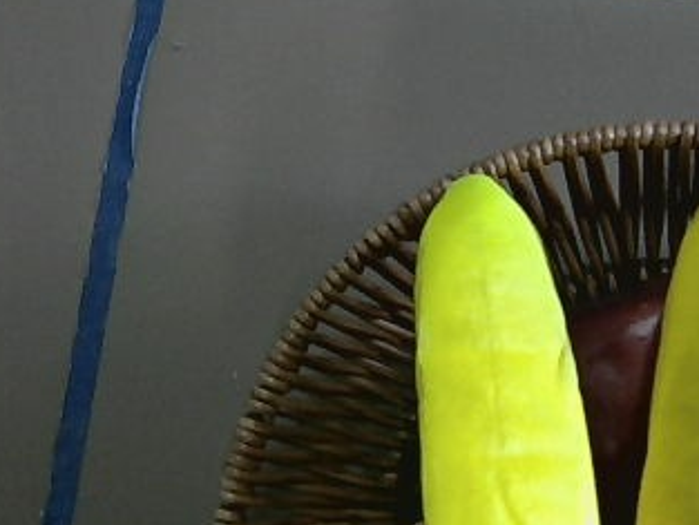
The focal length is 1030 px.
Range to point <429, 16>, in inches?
~12.5 in

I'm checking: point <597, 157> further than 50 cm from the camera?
no

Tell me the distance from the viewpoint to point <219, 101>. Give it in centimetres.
~32.9 cm

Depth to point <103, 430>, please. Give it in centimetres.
~33.1 cm

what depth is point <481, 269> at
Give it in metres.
~0.222 m

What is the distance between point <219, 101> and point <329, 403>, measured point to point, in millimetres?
~106 mm

